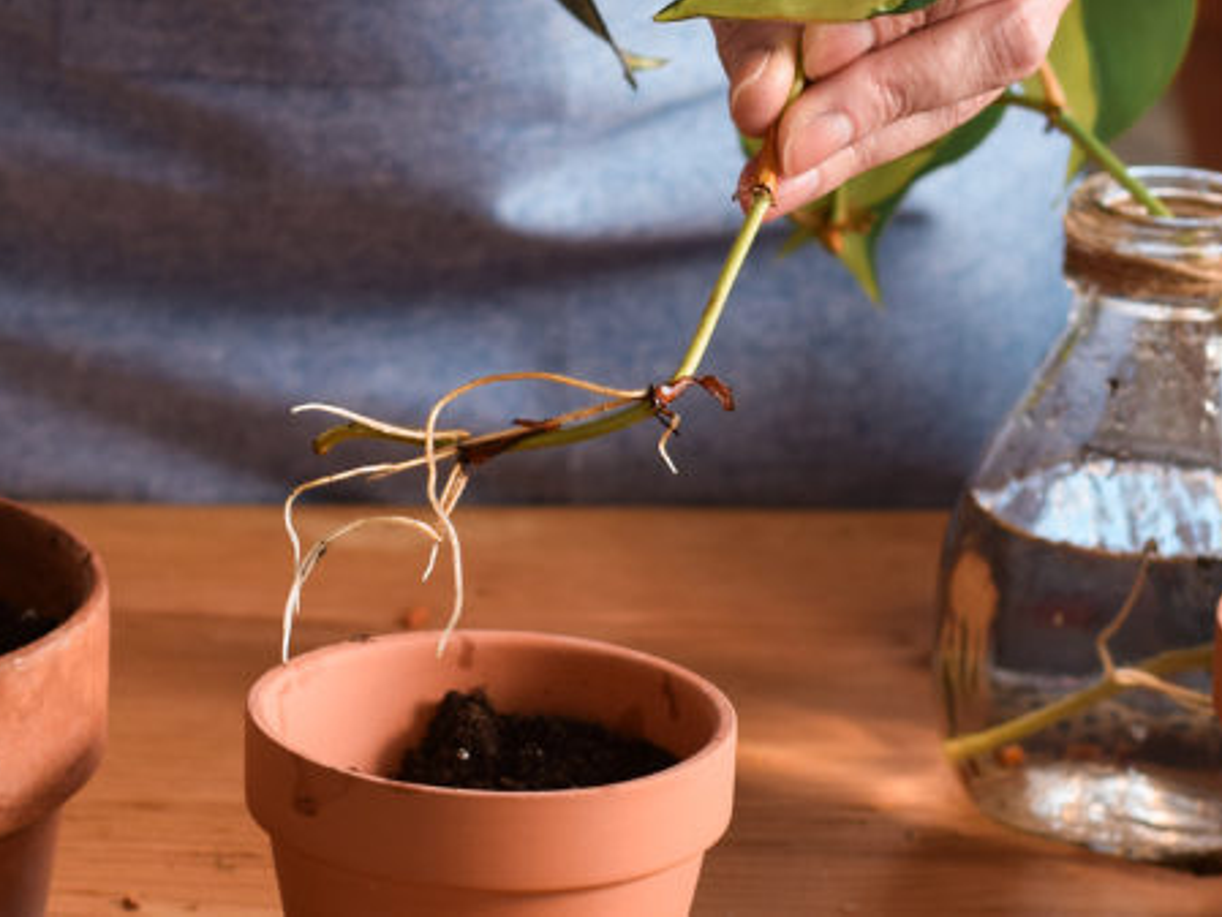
Q: the depth at the glass bottle at (1128, 526)?
A: Roughly 696 mm.
